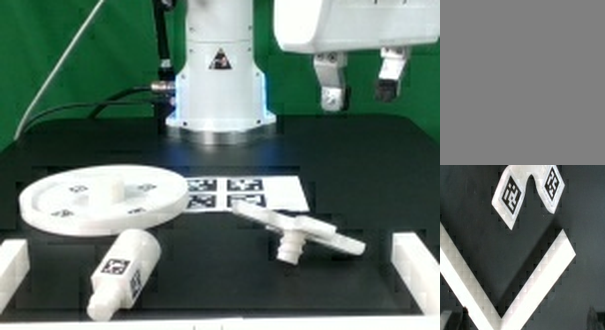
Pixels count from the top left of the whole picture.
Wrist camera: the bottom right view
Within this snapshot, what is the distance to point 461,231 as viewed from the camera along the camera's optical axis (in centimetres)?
24.4

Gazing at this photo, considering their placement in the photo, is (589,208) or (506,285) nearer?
(589,208)

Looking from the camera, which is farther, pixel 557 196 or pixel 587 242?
pixel 587 242

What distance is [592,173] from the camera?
8.55 inches

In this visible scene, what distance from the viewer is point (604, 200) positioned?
224mm

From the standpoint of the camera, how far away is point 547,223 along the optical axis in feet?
0.770

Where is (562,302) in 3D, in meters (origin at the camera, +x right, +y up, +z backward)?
(0.074, -0.057, -0.260)

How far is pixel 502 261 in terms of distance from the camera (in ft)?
0.825

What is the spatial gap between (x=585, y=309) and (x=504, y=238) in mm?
166

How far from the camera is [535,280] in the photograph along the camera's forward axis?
23.0cm

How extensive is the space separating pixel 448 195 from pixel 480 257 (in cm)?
7.8

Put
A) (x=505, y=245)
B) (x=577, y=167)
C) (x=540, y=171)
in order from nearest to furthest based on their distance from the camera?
(x=540, y=171) → (x=577, y=167) → (x=505, y=245)

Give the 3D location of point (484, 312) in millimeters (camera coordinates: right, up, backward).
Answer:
(-67, -64, -245)

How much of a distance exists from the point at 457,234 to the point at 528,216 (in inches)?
5.01

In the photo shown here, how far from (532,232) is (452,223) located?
0.455 feet

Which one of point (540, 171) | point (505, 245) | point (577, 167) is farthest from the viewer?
point (505, 245)

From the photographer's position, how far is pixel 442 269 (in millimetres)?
223

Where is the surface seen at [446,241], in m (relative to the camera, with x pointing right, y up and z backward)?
(-0.128, 0.006, -0.235)

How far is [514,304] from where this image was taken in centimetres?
25.2

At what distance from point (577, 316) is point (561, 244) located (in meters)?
0.101

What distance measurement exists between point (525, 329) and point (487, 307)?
0.263 feet

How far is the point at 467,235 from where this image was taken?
245mm
